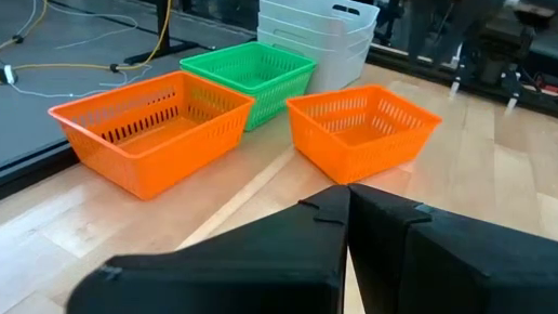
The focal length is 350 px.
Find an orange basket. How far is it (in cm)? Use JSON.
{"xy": [150, 130], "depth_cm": 41.5}
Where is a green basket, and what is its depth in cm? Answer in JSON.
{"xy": [253, 67], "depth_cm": 55.4}
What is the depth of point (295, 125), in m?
0.401
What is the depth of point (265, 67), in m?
0.557
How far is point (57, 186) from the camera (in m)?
0.315
